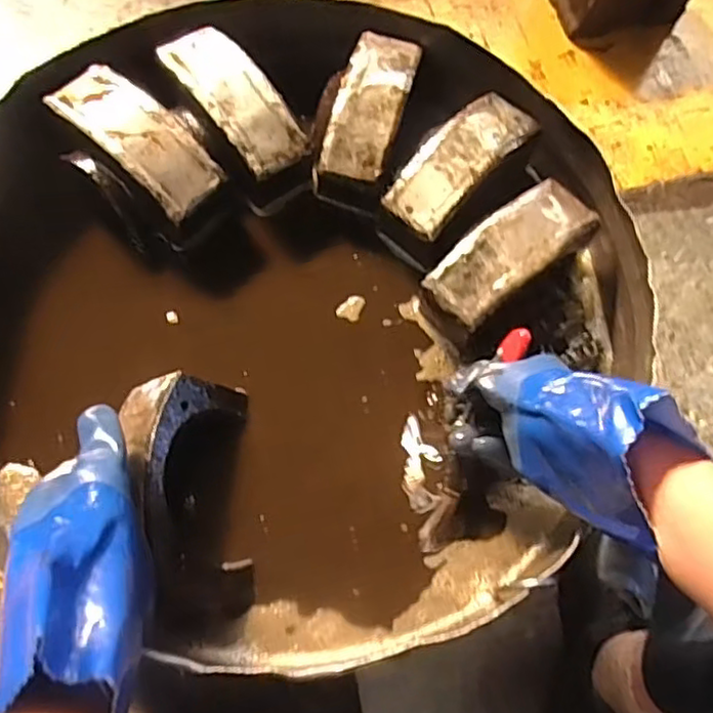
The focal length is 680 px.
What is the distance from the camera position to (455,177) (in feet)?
1.947

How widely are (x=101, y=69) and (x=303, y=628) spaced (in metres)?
0.511

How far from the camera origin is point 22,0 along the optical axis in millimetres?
1195

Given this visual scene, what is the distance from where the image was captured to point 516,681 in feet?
2.639

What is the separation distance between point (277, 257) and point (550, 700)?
606mm

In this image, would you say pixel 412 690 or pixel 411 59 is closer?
pixel 411 59

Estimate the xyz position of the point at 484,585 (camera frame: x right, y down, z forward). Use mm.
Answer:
(102, 183, 544)

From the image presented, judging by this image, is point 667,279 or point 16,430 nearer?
point 16,430

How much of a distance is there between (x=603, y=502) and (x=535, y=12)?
1.157 meters

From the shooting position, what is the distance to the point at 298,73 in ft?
2.240

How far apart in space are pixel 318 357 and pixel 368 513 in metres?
0.142

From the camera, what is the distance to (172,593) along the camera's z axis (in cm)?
47.1

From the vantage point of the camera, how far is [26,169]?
0.599 metres

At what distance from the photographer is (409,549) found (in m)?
0.543

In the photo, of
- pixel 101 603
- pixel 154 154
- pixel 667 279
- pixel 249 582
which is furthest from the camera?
pixel 667 279

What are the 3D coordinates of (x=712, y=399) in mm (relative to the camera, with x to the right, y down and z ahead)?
(507, 61, 967)

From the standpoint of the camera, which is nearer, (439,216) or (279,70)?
(439,216)

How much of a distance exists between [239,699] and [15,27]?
3.740 feet

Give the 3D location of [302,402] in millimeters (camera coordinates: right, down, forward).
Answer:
(-46, 39, 578)

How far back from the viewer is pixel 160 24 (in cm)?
63.2

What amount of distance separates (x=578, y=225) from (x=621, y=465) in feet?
0.892

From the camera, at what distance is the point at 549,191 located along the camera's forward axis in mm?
602

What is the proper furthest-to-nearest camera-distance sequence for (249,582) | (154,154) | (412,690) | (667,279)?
(667,279) > (412,690) > (154,154) > (249,582)
